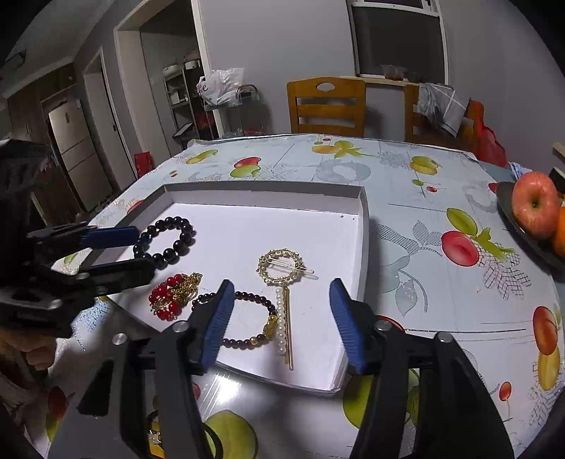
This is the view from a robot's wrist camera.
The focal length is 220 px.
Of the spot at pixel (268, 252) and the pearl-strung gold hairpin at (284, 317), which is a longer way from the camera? The spot at pixel (268, 252) is further away.
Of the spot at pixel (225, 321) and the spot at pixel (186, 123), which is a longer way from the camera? The spot at pixel (186, 123) is further away.
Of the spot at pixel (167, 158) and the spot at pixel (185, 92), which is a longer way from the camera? The spot at pixel (167, 158) is further away.
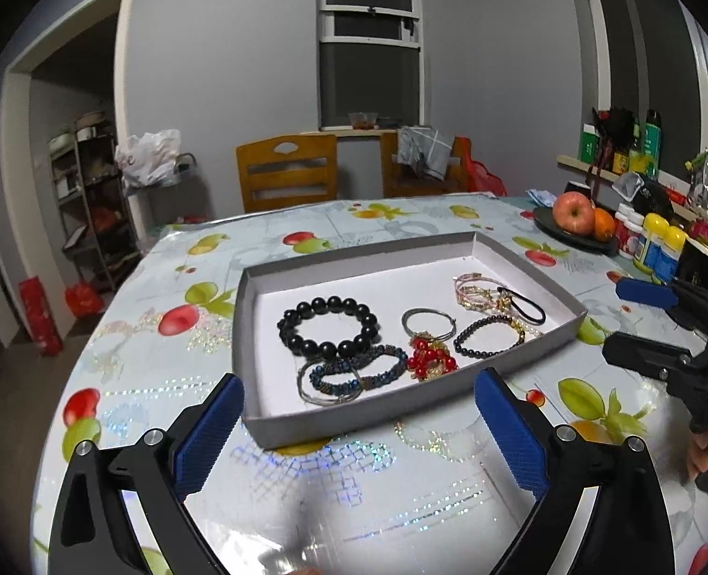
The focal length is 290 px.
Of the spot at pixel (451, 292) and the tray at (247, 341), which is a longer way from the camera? The spot at pixel (451, 292) is further away.
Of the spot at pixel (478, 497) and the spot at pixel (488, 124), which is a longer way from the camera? The spot at pixel (488, 124) is further away.
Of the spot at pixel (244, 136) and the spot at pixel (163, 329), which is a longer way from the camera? The spot at pixel (244, 136) is further away.
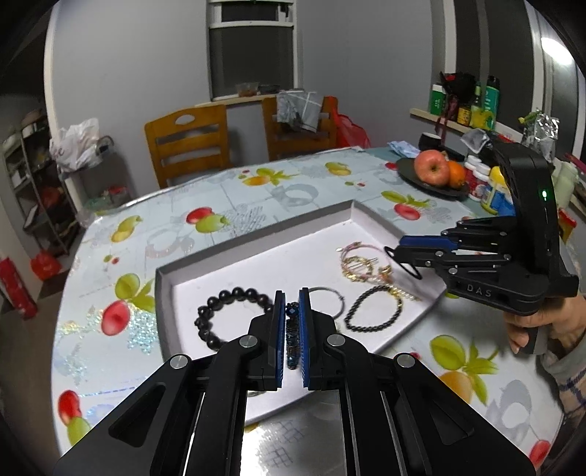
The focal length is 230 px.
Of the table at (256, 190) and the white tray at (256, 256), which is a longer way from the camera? The table is further away.
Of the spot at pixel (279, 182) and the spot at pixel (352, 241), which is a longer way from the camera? The spot at pixel (279, 182) is further away.
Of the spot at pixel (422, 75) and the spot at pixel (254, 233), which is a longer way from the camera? The spot at pixel (422, 75) is further away.
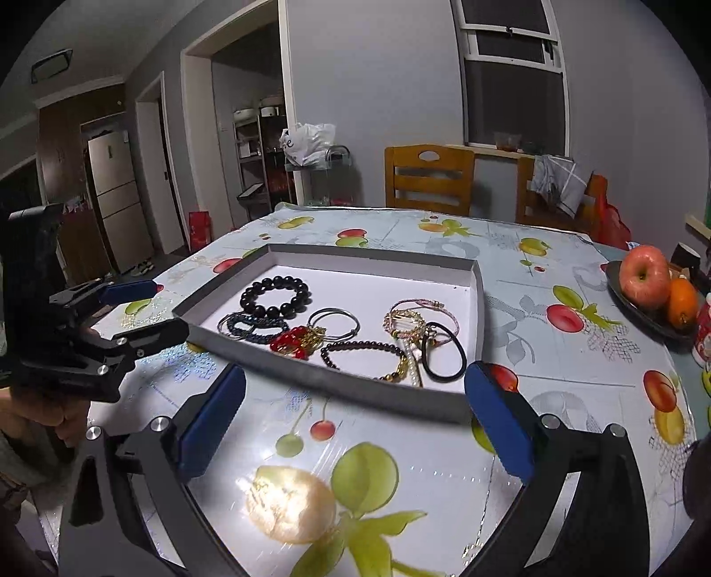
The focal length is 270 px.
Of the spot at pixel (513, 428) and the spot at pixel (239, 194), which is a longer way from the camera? The spot at pixel (239, 194) is further away.
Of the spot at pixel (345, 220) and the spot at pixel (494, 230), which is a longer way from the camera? The spot at pixel (345, 220) is further away.
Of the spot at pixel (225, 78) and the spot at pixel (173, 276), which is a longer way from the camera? The spot at pixel (225, 78) is further away.
